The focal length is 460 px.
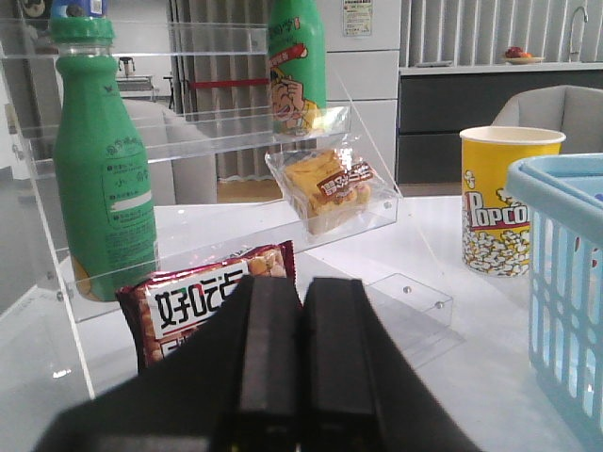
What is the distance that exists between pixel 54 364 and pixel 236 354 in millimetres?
447

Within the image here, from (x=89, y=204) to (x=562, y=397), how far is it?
38.7 centimetres

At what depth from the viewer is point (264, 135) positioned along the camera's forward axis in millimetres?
491

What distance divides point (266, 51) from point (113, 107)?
256 mm

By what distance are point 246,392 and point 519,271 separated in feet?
1.96

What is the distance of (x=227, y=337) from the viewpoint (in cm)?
8.8

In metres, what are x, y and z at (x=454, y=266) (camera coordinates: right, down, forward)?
(0.208, 0.085, 0.634)

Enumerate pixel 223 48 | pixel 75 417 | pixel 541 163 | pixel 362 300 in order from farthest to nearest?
pixel 223 48 → pixel 541 163 → pixel 362 300 → pixel 75 417

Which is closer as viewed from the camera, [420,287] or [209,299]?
[209,299]

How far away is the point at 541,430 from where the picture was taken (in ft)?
1.17

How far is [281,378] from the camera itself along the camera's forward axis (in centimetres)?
7.9

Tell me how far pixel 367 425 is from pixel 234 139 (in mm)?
418

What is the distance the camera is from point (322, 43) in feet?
1.66

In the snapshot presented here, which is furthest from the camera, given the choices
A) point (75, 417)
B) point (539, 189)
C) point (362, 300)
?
point (539, 189)

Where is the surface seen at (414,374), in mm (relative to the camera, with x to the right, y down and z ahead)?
(19, 30, 81)

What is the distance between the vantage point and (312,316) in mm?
95

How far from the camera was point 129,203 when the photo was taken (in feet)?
1.13

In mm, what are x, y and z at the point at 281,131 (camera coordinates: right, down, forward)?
(-23, -82, 511)

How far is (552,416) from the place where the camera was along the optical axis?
36.9 centimetres

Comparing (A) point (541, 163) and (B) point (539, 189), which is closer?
(B) point (539, 189)

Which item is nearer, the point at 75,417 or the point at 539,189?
the point at 75,417

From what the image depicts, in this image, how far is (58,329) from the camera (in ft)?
1.66
